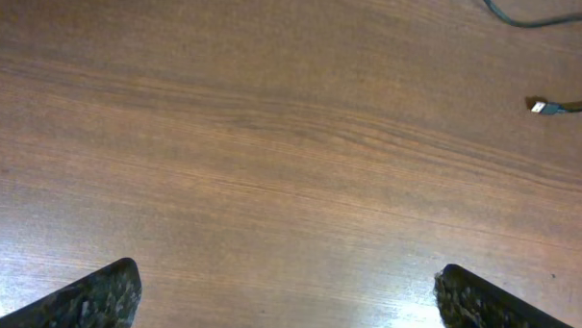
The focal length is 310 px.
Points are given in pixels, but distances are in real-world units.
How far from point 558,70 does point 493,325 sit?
0.469m

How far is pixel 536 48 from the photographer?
0.395 metres

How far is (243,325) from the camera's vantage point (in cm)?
32.9

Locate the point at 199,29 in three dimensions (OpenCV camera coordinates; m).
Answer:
(-0.101, -0.148, 0.346)

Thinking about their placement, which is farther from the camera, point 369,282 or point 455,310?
point 369,282

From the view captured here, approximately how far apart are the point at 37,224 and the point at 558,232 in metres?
0.593

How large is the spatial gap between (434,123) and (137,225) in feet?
1.157

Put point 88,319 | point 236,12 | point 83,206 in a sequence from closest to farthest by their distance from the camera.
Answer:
point 88,319, point 83,206, point 236,12

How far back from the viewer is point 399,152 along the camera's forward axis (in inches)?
14.31

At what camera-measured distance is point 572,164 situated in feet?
1.277

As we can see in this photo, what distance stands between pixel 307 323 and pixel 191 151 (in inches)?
8.85

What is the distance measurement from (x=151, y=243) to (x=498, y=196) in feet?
1.327

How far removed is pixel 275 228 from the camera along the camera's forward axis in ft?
1.117

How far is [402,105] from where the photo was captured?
1.207 feet

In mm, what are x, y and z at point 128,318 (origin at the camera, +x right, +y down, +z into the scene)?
(-46, 44, 89)

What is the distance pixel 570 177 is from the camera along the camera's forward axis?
0.388m

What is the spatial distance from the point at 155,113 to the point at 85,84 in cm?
7.7

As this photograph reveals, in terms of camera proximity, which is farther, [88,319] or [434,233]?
[434,233]

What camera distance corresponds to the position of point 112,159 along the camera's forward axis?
1.067ft

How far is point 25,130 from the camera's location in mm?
317

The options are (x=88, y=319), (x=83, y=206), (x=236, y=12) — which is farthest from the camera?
(x=236, y=12)

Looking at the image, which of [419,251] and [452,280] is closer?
[452,280]

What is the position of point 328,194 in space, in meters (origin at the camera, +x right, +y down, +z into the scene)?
(0.042, 0.035, 0.350)
